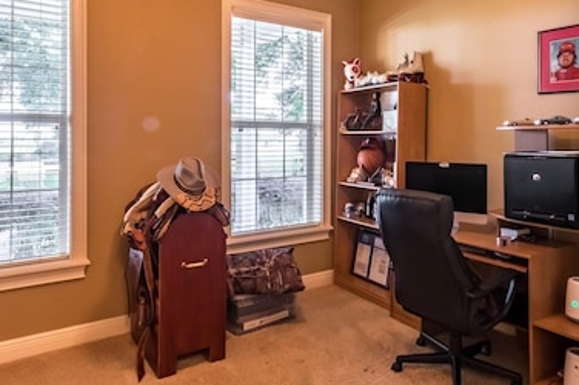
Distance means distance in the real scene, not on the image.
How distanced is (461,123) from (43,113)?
2706 millimetres

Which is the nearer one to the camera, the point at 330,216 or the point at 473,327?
the point at 473,327

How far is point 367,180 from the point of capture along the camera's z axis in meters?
3.63

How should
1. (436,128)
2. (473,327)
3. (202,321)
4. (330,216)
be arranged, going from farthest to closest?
(330,216) → (436,128) → (202,321) → (473,327)

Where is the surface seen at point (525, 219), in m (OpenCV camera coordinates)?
(1.24, 0.13, 2.34)

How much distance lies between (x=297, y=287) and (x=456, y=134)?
5.06 ft

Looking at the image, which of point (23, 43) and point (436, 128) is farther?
point (436, 128)

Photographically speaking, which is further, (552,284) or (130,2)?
(130,2)

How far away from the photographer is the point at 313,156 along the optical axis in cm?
378

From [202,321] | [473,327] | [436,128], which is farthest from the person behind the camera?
[436,128]

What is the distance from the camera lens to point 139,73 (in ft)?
9.41

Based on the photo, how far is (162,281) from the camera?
2429mm

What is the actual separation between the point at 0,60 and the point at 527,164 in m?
2.92

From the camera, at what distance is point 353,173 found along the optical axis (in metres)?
3.75

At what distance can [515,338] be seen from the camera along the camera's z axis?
2.87 metres

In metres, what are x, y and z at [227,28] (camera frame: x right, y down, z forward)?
(-0.46, -1.21, 3.16)

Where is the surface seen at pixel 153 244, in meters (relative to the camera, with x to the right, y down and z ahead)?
(-0.73, 0.27, 2.47)

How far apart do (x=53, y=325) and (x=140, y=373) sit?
28.5 inches

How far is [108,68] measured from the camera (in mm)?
2753

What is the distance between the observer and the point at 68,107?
2663 mm

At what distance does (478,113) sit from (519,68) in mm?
393

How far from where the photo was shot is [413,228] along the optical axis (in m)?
2.14

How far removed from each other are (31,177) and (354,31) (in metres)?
2.78
